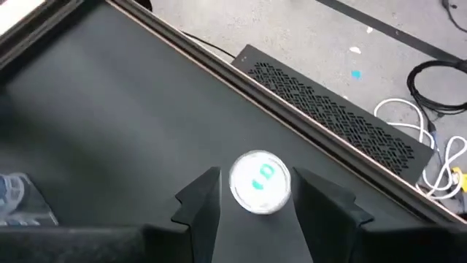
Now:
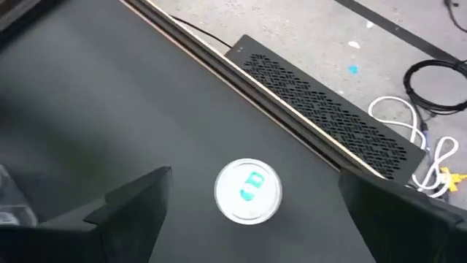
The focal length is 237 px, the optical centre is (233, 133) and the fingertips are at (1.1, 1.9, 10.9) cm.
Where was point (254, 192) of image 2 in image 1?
[265, 183]
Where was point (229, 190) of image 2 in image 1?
[242, 179]
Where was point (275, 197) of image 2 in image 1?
[284, 189]
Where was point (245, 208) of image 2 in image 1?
[257, 197]
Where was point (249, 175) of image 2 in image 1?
[260, 167]
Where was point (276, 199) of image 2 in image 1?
[285, 190]
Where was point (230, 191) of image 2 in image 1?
[243, 180]
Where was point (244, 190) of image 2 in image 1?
[255, 180]
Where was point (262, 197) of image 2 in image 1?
[272, 187]
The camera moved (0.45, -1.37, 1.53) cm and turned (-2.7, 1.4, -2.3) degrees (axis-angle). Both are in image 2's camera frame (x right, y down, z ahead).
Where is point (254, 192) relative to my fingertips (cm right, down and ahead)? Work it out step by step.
Match in image 1: (265, 183)
Lens distortion: small
With the camera's turn undone = (265, 183) rotated by (2.7, -1.4, 2.3) degrees = (257, 172)
Disparity in y = 172 - 192 = -20 px
Pixels from centre = 172 - 133 = 39 px
Depth = (focal length × move down - pixels from centre × move ahead) / disparity = (237 × (-1.37) - 39 × 1.53) / (-20) = (-324.69 - 59.67) / (-20) = -384.36 / (-20) = 19.2 cm
Right of the camera = (x - centre x) × depth / focal length = (254 - 233) × 19.2 / 237 = 1.7 cm
Down from the camera = (y - centre y) × depth / focal length = (192 - 133) × 19.2 / 237 = 4.8 cm
Offset = (right, down, depth) - fingertips = (1.7, 4.8, 19.2) - (1.1, 1.9, 10.9) = (0.6, 2.9, 8.3) cm
If I closed now, would that point be between the fingertips? no
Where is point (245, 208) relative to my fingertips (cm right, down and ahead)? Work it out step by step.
Match in image 1: (257, 197)
Lens distortion: small
With the camera's turn undone = (257, 197) rotated by (2.7, -1.4, 2.3) degrees = (249, 186)
Disparity in y = 186 - 208 = -22 px
Pixels from centre = 186 - 133 = 53 px
Depth = (focal length × move down - pixels from centre × move ahead) / disparity = (237 × (-1.37) - 53 × 1.53) / (-22) = (-324.69 - 81.09) / (-22) = -405.78 / (-22) = 18.4 cm
Right of the camera = (x - centre x) × depth / focal length = (245 - 233) × 18.4 / 237 = 0.9 cm
Down from the camera = (y - centre y) × depth / focal length = (208 - 133) × 18.4 / 237 = 5.8 cm
Offset = (right, down, depth) - fingertips = (0.9, 5.8, 18.4) - (1.1, 1.9, 10.9) = (-0.2, 3.9, 7.5) cm
If I closed now, would that point be between the fingertips? no
